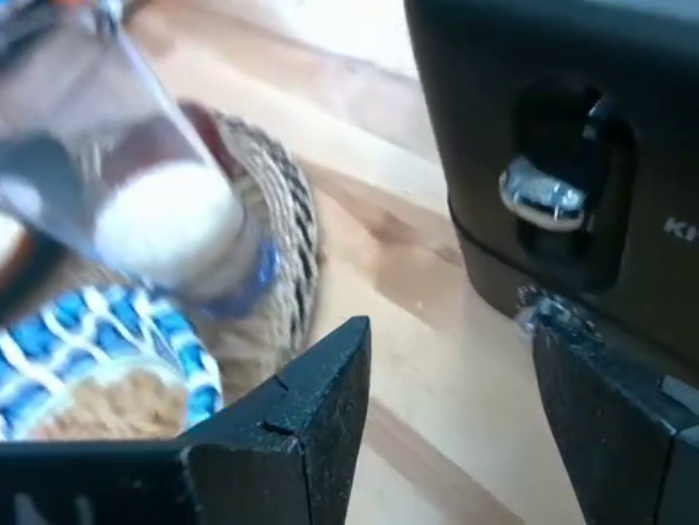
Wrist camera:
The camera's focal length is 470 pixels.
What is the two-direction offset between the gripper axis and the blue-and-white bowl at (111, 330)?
Left by 6.8 inches, down by 2.6 inches

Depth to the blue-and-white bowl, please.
Approx. 9.8 inches

